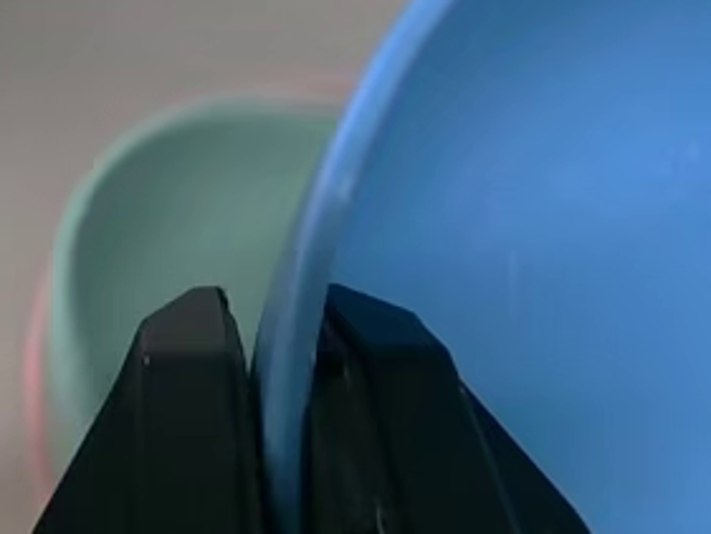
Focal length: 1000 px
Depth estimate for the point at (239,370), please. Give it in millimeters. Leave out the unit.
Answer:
74
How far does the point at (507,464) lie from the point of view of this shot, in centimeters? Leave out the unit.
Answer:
7.2
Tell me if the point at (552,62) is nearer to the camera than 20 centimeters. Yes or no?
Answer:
Yes.
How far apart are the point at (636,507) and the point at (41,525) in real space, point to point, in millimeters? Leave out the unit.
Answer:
92
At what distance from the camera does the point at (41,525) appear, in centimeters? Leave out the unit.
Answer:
6.6
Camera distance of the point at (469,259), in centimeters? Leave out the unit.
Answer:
12.3
